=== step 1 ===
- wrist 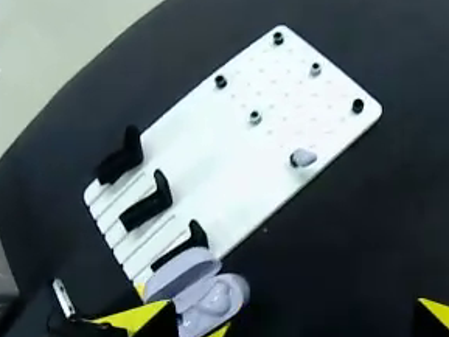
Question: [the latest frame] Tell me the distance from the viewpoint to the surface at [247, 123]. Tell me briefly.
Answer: Somewhere near 32.2 centimetres.

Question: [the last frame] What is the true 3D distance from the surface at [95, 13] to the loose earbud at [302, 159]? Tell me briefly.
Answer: approx 44.5 centimetres

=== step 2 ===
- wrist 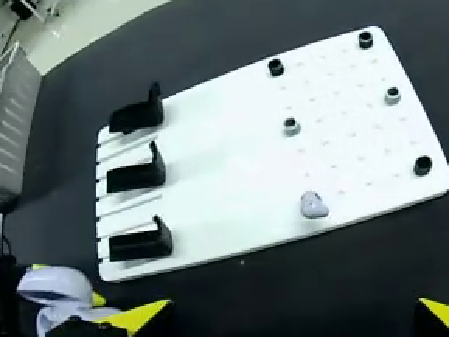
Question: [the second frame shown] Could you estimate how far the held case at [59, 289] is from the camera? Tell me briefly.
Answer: About 12.2 centimetres from the camera.

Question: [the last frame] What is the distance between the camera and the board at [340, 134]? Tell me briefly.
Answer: 22.7 centimetres from the camera.

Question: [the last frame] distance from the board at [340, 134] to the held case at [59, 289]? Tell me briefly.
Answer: That's roughly 20.3 centimetres.

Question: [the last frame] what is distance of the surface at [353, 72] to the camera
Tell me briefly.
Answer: Depth: 24.1 centimetres.

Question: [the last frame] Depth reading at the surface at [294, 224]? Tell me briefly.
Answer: Maybe 21.9 centimetres.

